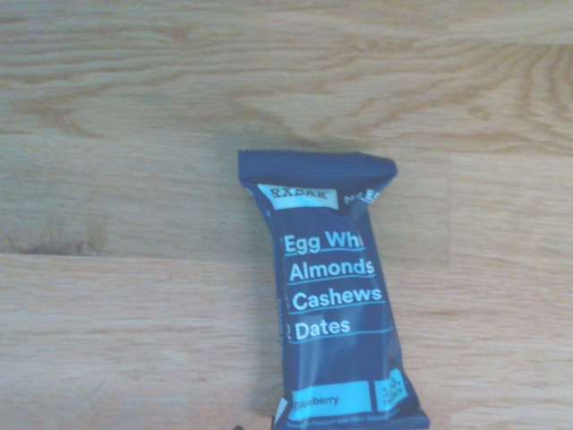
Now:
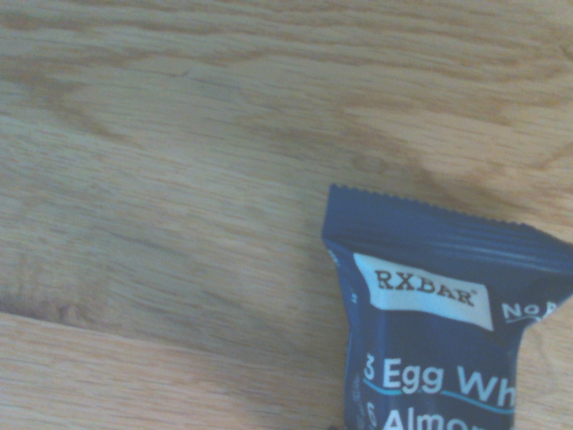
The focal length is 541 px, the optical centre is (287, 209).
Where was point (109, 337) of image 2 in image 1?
[111, 259]
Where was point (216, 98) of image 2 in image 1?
[155, 104]
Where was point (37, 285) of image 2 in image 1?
[61, 234]
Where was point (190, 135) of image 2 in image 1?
[143, 129]
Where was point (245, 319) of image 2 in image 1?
[194, 234]
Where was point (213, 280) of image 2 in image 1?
[170, 214]
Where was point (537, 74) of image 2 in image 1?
[341, 62]
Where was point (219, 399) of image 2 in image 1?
[185, 287]
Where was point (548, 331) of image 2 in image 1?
[381, 211]
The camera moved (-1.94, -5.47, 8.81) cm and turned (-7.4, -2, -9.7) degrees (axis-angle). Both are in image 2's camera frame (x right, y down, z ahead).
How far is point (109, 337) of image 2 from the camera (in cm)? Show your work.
Same point in image 1: (111, 259)
Lens distortion: small
Corrected for the turn = (111, 259) rotated by (7.4, 2, 9.7) degrees = (132, 161)
Parallax in y = 161 - 337 = -176 px
Pixels from centre = 161 - 209 = -48 px
Depth = (focal length · move down - pixels from centre · move ahead) / parallax = (541 · (-5.47) - (-48) · 8.81) / (-176) = (-2959.27 - (-422.88)) / (-176) = -2536.39 / (-176) = 14.4 cm
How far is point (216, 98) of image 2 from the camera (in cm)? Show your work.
Same point in image 1: (155, 104)
Lens distortion: small
Corrected for the turn = (155, 104) rotated by (7.4, 2, 9.7) degrees = (196, 10)
Parallax in y = 10 - 98 = -88 px
Pixels from centre = 10 - 209 = -199 px
Depth = (focal length · move down - pixels from centre · move ahead) / parallax = (541 · (-5.47) - (-199) · 8.81) / (-88) = (-2959.27 - (-1753.19)) / (-88) = -1206.08 / (-88) = 13.7 cm
